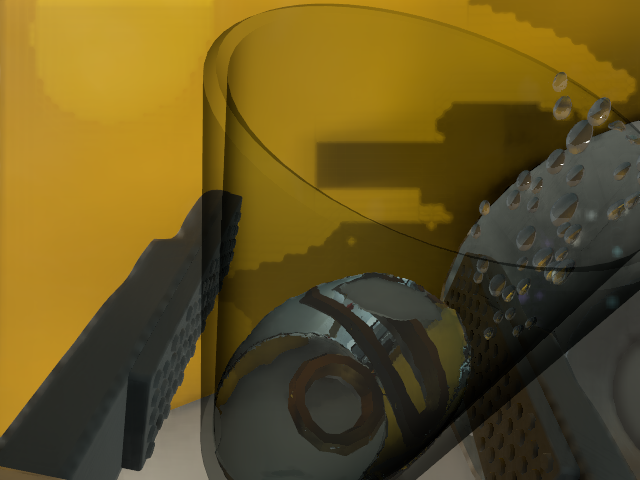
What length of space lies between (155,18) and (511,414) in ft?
0.440

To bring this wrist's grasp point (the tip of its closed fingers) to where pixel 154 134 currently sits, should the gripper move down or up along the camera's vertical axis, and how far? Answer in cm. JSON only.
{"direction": "up", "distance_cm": 3.7}

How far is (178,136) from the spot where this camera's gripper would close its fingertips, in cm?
6.9

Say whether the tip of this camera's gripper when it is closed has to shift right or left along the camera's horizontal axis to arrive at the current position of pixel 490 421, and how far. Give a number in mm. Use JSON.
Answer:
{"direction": "right", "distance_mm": 27}

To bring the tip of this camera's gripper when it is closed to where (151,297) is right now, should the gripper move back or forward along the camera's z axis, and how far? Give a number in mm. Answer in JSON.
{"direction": "back", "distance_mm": 61}

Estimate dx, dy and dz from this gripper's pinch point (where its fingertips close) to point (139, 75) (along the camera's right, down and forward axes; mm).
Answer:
(-63, -51, 2)

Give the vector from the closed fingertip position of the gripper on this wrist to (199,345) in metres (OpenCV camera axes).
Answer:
(-0.071, 0.054, 0.110)

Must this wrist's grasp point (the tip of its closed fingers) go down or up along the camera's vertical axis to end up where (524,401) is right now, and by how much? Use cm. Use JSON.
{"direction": "down", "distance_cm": 2.8}

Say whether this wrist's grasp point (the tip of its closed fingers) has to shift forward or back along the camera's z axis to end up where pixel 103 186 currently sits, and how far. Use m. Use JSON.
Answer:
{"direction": "forward", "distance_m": 0.029}

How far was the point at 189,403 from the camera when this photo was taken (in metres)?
0.300

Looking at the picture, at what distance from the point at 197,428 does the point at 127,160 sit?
0.597ft

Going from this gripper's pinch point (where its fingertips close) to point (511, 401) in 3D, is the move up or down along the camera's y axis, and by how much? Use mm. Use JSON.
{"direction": "down", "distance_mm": 30}

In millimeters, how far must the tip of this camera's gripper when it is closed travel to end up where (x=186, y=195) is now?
71

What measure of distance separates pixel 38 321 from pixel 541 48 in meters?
0.235

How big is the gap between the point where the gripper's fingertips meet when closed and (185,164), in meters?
0.068

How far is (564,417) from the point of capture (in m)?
0.084

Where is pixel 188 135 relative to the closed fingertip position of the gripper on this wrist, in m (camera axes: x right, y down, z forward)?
(-0.053, -0.037, 0.019)

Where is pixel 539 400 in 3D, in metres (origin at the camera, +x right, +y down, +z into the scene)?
(0.040, 0.029, 0.088)

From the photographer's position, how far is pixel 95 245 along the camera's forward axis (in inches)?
7.68

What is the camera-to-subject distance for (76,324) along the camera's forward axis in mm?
229
